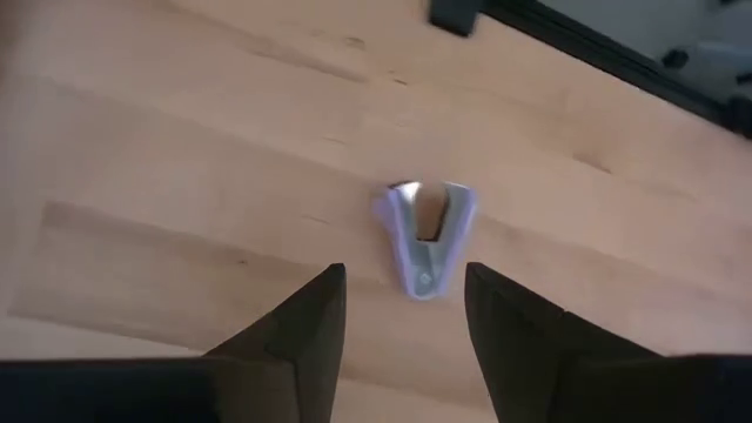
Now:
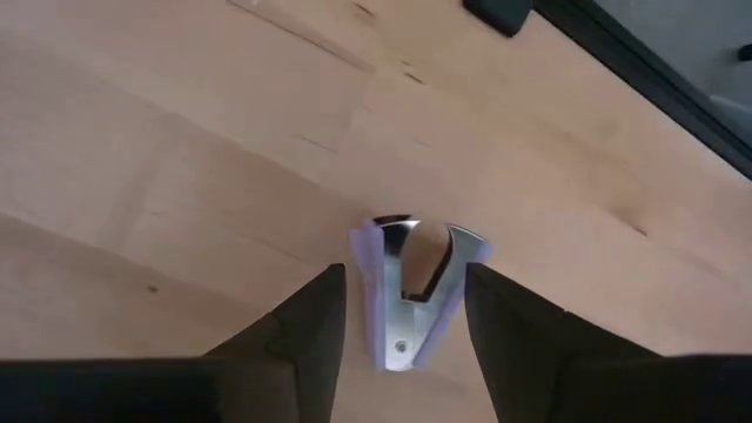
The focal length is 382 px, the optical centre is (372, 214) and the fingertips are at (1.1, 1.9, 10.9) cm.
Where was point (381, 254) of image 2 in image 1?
[397, 210]
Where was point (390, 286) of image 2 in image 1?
[407, 233]
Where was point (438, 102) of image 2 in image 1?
[422, 96]
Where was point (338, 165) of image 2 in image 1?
[354, 152]
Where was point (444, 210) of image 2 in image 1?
[440, 171]
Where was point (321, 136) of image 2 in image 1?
[338, 135]
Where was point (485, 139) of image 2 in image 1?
[463, 116]
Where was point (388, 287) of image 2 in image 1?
[406, 232]
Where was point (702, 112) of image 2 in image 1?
[648, 70]
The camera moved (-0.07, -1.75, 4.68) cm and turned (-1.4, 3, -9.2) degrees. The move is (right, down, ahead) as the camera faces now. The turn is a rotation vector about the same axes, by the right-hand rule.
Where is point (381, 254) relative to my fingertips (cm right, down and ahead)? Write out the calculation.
Same point in image 1: (397, 210)
Lens distortion: small
Without the rotation = (397, 210) rotated by (1.4, -3, 9.2) degrees = (378, 203)
Disparity in y = 203 − 254 = -51 px
Pixels from centre = 203 − 214 = -11 px
Depth = (focal length × move down − pixels from centre × move ahead) / disparity = (382 × (-1.75) − (-11) × 4.68) / (-51) = (-668.5 − (-51.48)) / (-51) = -617.02 / (-51) = 12.1 cm
Right of the camera = (x − centre x) × depth / focal length = (381 − 372) × 12.1 / 382 = 0.3 cm
Down from the camera = (y − centre y) × depth / focal length = (254 − 214) × 12.1 / 382 = 1.3 cm
Offset = (right, down, depth) − fingertips = (0.3, 1.3, 12.1) − (1.1, 1.9, 10.9) = (-0.8, -0.6, 1.2) cm
Between the fingers? maybe
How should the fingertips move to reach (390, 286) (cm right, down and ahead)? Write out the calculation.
Same point in image 1: (407, 233)
Lens distortion: small
Without the rotation = (407, 233) rotated by (1.4, -3, 9.2) degrees = (384, 227)
Disparity in y = 227 − 286 = -59 px
Pixels from centre = 227 − 214 = 13 px
Depth = (focal length × move down − pixels from centre × move ahead) / disparity = (382 × (-1.75) − 13 × 4.68) / (-59) = (-668.5 − 60.84) / (-59) = -729.34 / (-59) = 12.4 cm
Right of the camera = (x − centre x) × depth / focal length = (390 − 372) × 12.4 / 382 = 0.6 cm
Down from the camera = (y − centre y) × depth / focal length = (286 − 214) × 12.4 / 382 = 2.3 cm
Offset = (right, down, depth) − fingertips = (0.6, 2.3, 12.4) − (1.1, 1.9, 10.9) = (-0.5, 0.4, 1.5) cm
Between the fingers? maybe
